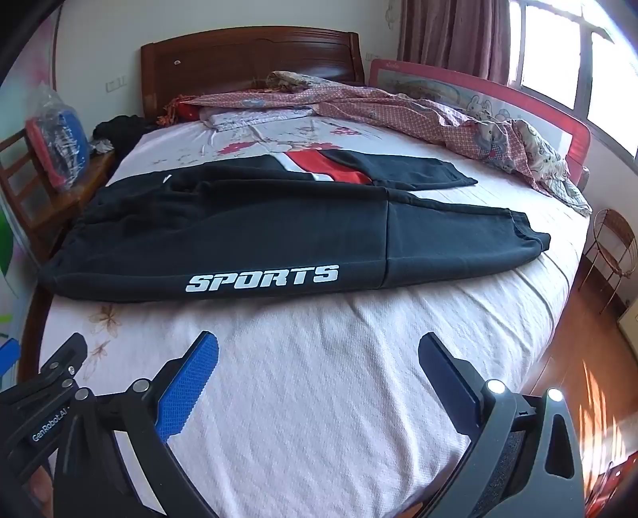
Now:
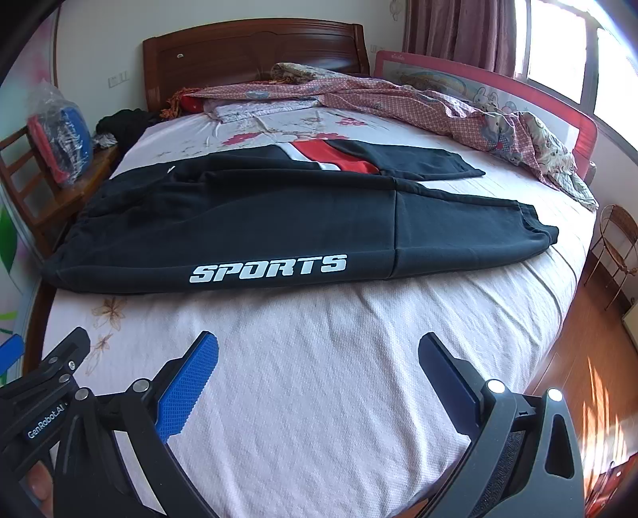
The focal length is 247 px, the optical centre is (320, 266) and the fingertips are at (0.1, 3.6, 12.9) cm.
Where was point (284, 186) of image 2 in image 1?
[278, 196]
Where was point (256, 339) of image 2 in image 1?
[251, 347]
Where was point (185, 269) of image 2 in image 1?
[181, 278]
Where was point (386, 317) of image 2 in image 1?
[377, 326]
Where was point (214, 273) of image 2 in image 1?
[210, 282]
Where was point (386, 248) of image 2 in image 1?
[378, 259]
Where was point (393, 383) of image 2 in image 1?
[384, 390]
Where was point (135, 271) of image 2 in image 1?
[132, 279]
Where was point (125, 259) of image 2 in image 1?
[121, 267]
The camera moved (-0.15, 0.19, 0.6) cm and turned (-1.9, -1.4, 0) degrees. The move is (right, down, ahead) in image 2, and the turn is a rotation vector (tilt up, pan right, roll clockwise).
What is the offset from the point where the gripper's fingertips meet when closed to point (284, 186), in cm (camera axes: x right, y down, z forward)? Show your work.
In image 1: (278, 196)
Lens distortion: small
Corrected for the turn = (278, 196) rotated by (1.9, 1.4, 0) degrees = (284, 187)
Shift in y = 187 − 186 = 1 px, too small to triangulate
Estimated depth ≈ 32.6 cm
Right of the camera ≈ -4.9 cm
Down from the camera ≈ -11.2 cm
From the fingertips = (right, down, depth) − fingertips = (-4.9, -11.2, 32.6) − (0.1, 3.6, 12.9) = (-5.0, -14.8, 19.7) cm
Between the fingers? no
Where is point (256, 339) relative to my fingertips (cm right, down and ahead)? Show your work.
In image 1: (251, 347)
Lens distortion: small
Corrected for the turn = (251, 347) rotated by (1.9, 1.4, 0) degrees = (258, 338)
Shift in x = 258 − 256 = 2 px, too small to triangulate
Estimated depth ≈ 18.8 cm
Right of the camera ≈ -5.1 cm
Down from the camera ≈ 5.9 cm
From the fingertips = (right, down, depth) − fingertips = (-5.1, 5.9, 18.8) − (0.1, 3.6, 12.9) = (-5.2, 2.3, 5.9) cm
Between the fingers? no
